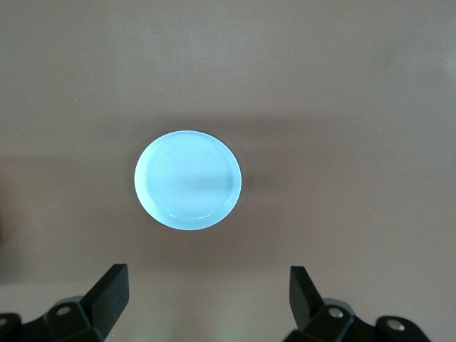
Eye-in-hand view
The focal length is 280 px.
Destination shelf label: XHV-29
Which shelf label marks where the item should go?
The item should go to the shelf labelled XHV-29.
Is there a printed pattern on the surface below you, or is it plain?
It is plain, with only soft shadows and faint reflections on it.
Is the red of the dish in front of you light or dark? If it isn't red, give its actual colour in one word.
Blue
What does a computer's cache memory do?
It keeps frequently used data close at hand so the processor can reach it faster.
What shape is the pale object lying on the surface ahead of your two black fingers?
Round, like a disc
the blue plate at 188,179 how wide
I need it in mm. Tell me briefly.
Around 186 millimeters, I'd say.
